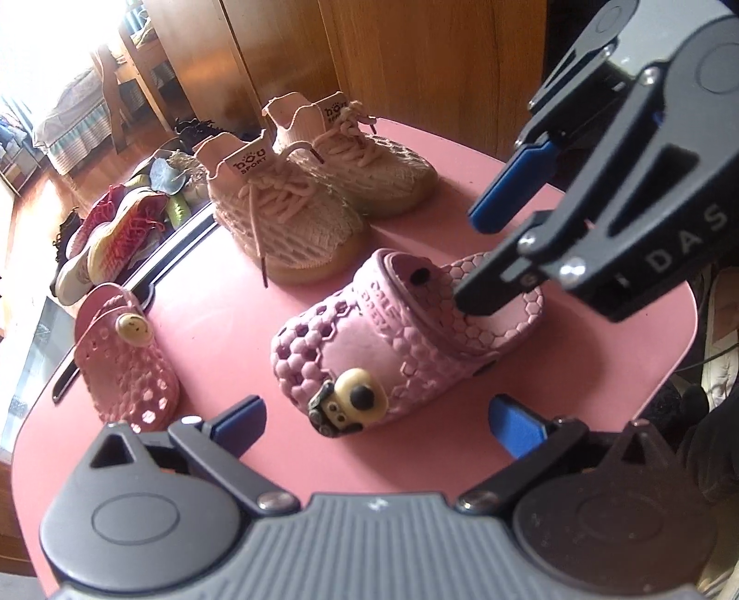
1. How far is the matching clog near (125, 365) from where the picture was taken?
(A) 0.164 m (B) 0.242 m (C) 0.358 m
A
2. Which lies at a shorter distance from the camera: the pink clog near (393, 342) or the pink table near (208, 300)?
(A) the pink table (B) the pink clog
B
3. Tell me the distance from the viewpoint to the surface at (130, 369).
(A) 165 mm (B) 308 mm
A
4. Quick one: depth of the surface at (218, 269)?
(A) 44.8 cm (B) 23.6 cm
B
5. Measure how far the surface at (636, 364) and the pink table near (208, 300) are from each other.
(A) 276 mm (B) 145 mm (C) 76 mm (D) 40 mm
A
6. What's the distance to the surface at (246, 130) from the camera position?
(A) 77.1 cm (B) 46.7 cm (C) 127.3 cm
A
